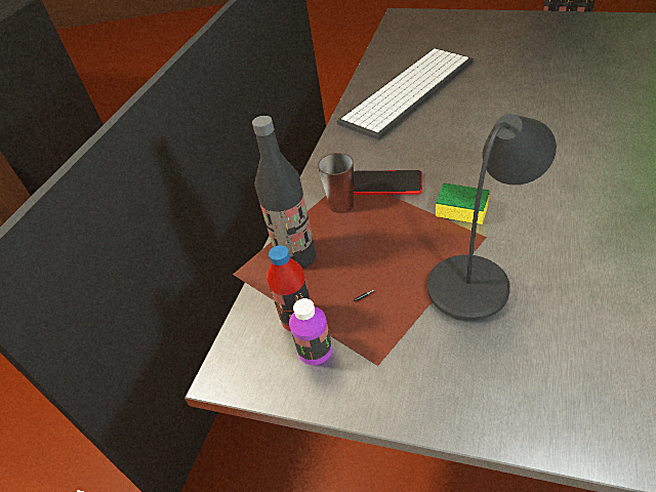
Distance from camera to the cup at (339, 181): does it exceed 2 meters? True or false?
false

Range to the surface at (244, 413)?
Estimated at 0.84 meters.

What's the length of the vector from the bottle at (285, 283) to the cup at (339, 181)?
~0.29 meters

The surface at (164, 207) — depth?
Looks like 1.25 meters.

